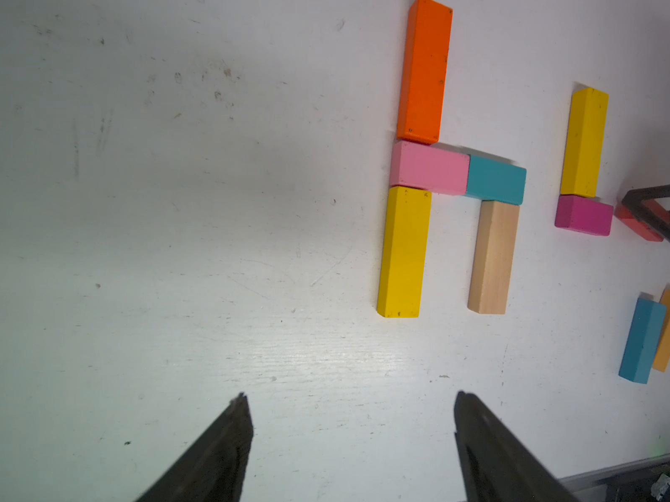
What's the as-the-crow-flies distance from the yellow block at (400, 277) to the teal block at (495, 181)? Use inches.
4.2
dist the pink block at (428, 169) to the orange block at (422, 70)? Use inches.
2.5
Looking at the yellow block at (400, 277), how wide is it? Use inches.
1.3
